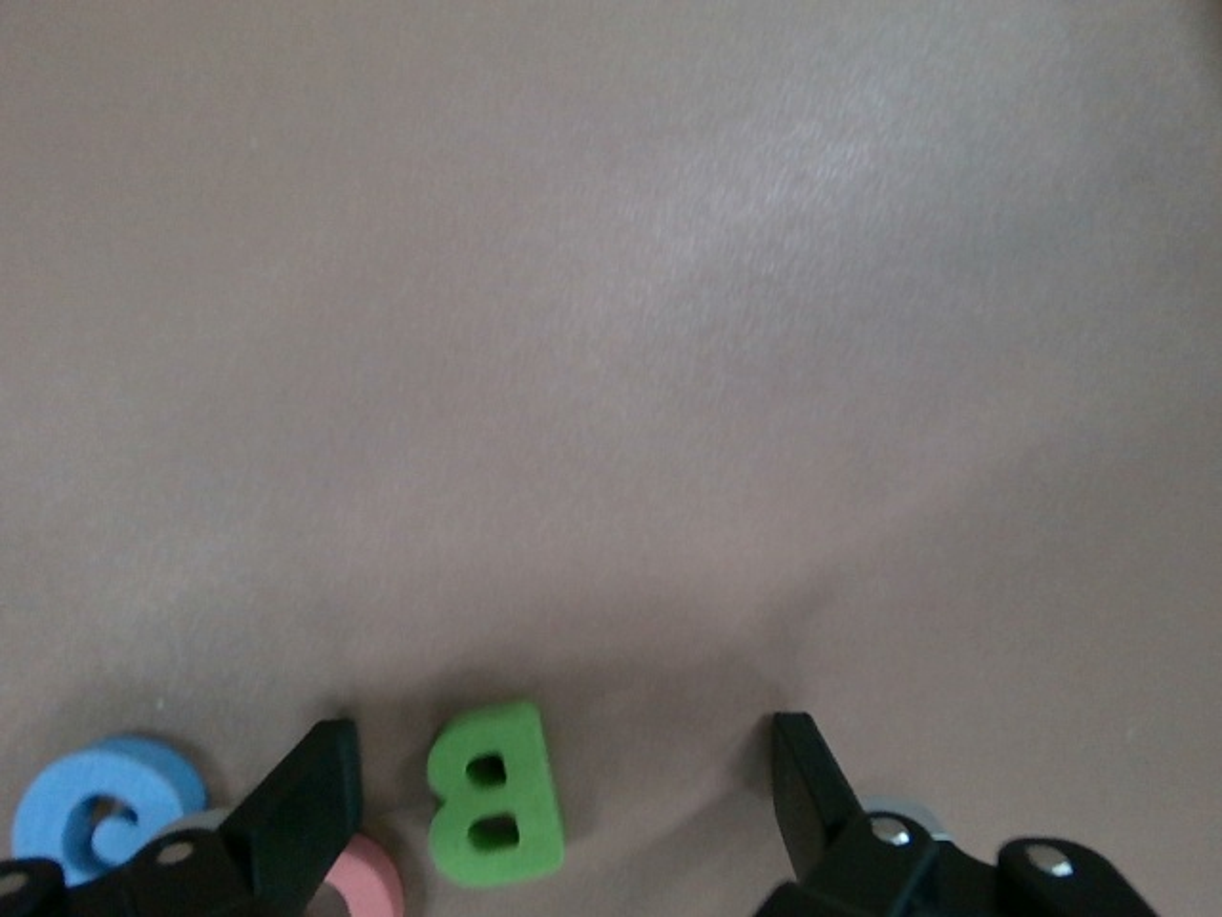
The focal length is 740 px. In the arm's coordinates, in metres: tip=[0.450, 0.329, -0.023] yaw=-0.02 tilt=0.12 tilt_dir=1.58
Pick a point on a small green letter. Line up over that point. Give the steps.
Small green letter: pixel (499, 831)
Where the gripper would land: (566, 730)
Gap right in the picture ≈ -0.013 m
Gap up in the picture ≈ -0.012 m
Picture right, in the arm's axes = (cos(yaw), sin(yaw)) = (cos(-0.02), sin(-0.02)) = (1.000, -0.020)
Picture up, in the arm's axes = (-sin(yaw), cos(yaw)) = (0.020, 1.000)
Move = gap right · picture right + gap up · picture up = -0.013 · (1.000, -0.020) + (-0.012) · (0.020, 1.000) = (-0.013, -0.012) m
Target = tip + move = (0.450, 0.329) + (-0.013, -0.012) = (0.437, 0.317) m
Distance to move = √((-0.013)² + (-0.012)²) = 0.018 m
Lined up already (within 0.02 m)? 0.018 < 0.02, so yes
